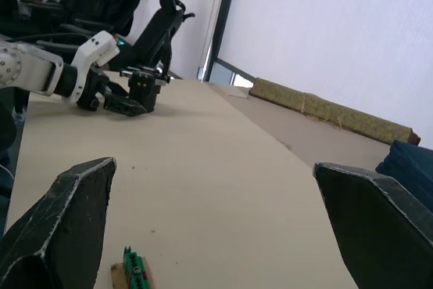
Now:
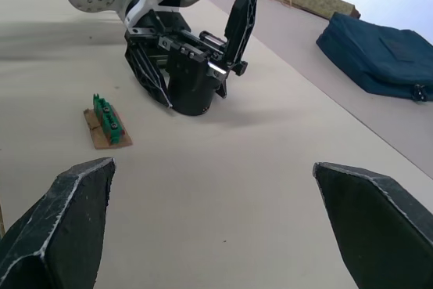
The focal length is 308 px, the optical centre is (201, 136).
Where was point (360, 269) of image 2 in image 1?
on the gripper
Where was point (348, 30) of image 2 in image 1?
[415, 160]
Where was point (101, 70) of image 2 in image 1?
[139, 209]
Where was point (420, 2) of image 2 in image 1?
out of view
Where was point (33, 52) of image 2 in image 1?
hidden
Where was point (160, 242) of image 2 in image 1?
out of view
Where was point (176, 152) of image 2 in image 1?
out of view
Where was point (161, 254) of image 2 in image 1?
out of view
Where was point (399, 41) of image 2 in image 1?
out of view
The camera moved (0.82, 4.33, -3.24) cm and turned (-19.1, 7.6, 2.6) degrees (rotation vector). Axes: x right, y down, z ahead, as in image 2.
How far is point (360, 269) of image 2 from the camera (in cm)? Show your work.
Same point in image 1: it moves with the camera, so can't triangulate
Depth: about 8.0 cm
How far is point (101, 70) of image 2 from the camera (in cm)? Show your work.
Same point in image 1: (139, 209)
Lens distortion: small
With the camera's turn undone = (139, 209) rotated by (19.1, -7.6, -2.6) degrees = (98, 109)
Parallax in y = 109 - 70 = 39 px
Pixels from centre = 109 - 136 = -27 px
Depth = (focal length * move down - pixels from centre * move ahead) / parallax = (308 * 4.33 - (-27) * (-3.24)) / 39 = (1333.64 - 87.48) / 39 = 1246.16 / 39 = 32.0 cm
